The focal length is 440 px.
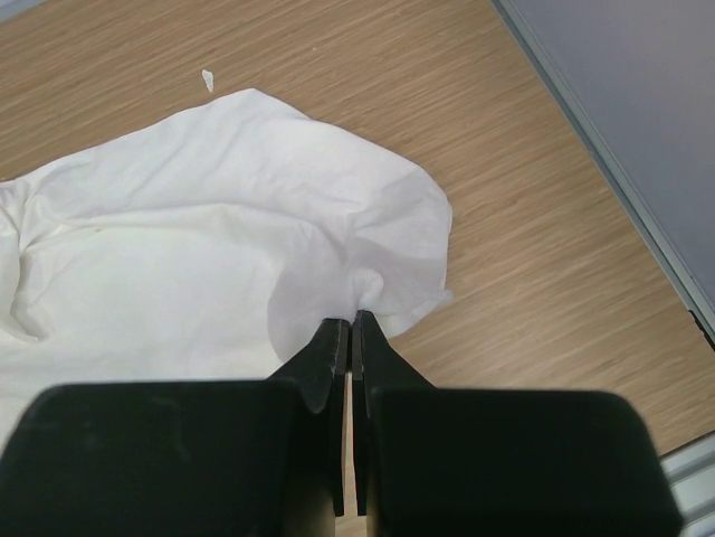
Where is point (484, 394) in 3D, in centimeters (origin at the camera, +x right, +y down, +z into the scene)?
(1.0, 1.0, 3.4)

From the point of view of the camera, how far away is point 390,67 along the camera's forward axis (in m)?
0.444

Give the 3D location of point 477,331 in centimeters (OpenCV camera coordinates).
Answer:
(10.5, 5.6, 38.7)

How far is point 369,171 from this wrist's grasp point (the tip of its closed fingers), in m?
0.291

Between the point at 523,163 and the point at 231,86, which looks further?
the point at 231,86

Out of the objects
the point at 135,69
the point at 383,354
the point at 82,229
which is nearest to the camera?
the point at 383,354

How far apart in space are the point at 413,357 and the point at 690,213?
27.4cm

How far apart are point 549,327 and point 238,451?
0.395 meters

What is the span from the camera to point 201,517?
2.9 centimetres

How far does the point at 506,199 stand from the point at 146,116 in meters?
0.377

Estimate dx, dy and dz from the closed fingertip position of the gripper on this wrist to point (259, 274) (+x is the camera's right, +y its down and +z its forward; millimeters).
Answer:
(-91, -12, 265)

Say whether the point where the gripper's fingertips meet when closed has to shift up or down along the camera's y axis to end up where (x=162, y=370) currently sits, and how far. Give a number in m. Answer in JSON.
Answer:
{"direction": "down", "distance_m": 0.078}

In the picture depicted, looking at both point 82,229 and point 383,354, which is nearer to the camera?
point 383,354

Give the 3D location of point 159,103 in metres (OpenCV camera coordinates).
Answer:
(-0.212, -0.174, 0.459)

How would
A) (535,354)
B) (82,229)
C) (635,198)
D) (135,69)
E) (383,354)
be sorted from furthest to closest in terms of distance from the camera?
1. (135,69)
2. (82,229)
3. (635,198)
4. (535,354)
5. (383,354)

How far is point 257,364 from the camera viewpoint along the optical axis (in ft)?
1.306

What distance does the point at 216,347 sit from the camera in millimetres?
404

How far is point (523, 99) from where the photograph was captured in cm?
42.5

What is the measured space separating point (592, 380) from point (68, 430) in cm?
41.5

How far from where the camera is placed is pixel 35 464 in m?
0.031

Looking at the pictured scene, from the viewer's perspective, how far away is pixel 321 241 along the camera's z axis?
0.401 m

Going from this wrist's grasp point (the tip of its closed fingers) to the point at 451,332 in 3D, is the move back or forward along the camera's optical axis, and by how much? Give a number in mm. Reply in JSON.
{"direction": "forward", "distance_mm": 240}

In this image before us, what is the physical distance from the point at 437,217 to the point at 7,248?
17.03 inches

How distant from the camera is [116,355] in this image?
411 millimetres

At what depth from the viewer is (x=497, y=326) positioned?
0.387 m

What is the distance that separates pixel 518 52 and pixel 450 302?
10.34 inches

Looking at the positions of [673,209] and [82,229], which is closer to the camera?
[673,209]
